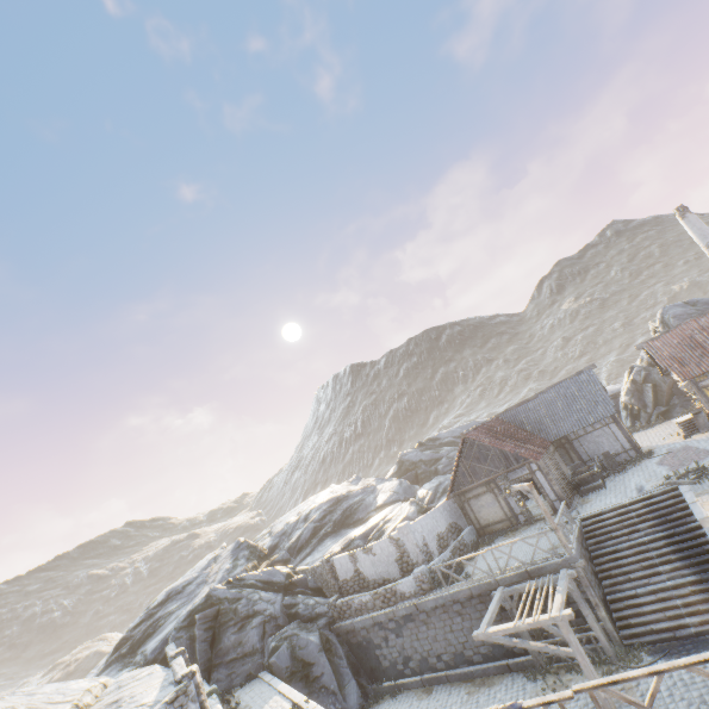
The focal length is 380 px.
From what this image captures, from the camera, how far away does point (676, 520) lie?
15.9 metres

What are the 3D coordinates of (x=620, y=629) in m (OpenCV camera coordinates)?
(10.12, 10.49, 14.66)

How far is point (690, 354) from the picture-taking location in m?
22.7

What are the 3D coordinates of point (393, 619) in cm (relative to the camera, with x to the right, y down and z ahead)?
(203, 1357, 1978)

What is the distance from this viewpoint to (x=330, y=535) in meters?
32.5

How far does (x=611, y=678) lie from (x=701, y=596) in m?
10.6

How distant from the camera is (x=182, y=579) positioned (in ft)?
101

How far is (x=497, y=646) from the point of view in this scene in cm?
1666

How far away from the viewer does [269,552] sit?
3372 centimetres

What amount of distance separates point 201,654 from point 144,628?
380 inches

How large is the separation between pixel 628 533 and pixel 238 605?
2050cm

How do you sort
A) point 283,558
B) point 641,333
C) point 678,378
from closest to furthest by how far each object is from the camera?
point 678,378
point 283,558
point 641,333

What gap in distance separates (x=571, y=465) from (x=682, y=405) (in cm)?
1199

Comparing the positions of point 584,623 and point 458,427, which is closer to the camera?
point 584,623

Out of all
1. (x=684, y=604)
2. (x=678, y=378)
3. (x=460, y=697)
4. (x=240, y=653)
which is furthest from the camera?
(x=678, y=378)

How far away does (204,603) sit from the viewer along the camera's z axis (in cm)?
2327

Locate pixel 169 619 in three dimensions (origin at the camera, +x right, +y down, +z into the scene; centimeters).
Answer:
(-1278, 1836, 2684)

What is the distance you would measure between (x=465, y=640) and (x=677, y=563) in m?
9.32

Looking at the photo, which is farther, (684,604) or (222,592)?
(222,592)

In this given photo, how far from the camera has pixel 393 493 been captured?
35.2m

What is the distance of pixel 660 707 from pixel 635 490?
939cm

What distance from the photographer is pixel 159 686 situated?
57.9ft
